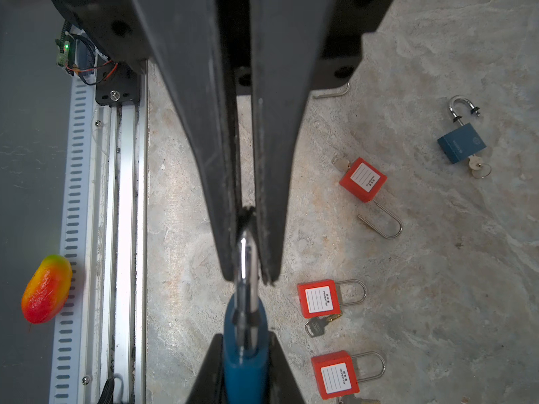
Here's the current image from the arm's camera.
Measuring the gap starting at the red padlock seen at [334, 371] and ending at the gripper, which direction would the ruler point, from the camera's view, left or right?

Left

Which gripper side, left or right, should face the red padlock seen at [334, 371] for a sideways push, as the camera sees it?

Right

